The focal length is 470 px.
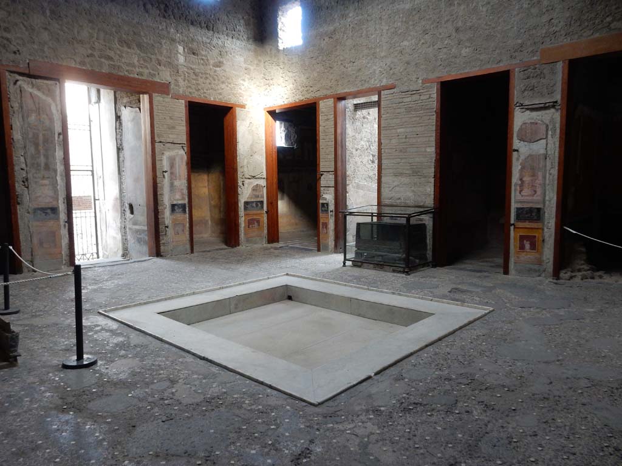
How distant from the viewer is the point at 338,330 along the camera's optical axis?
552 centimetres

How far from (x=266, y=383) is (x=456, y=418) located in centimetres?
128

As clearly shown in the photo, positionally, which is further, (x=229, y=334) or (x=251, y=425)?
(x=229, y=334)

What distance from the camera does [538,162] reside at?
6691 millimetres

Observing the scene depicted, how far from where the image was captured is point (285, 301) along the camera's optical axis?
6.67m

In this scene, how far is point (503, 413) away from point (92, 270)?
22.1 feet

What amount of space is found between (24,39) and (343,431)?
762 centimetres

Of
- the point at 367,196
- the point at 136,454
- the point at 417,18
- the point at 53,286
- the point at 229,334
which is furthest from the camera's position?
the point at 367,196

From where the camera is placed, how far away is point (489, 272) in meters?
7.35

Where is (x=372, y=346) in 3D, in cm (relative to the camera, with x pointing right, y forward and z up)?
(52, 402, -97)

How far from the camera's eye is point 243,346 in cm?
405

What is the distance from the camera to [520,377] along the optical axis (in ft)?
11.2

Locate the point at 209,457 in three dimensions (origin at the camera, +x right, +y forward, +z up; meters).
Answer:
(-0.53, 2.45, -1.18)

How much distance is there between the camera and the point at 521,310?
5.11 metres

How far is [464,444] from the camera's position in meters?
2.55

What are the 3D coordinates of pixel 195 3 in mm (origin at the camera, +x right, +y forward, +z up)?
(-2289, 9289, 4548)

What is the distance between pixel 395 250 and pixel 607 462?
201 inches

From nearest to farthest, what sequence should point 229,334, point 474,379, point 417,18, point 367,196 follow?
point 474,379, point 229,334, point 417,18, point 367,196

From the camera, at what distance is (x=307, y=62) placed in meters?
9.51

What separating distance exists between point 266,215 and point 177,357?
7.09m

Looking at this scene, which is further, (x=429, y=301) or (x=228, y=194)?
(x=228, y=194)

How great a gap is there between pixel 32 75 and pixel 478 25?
6893 mm
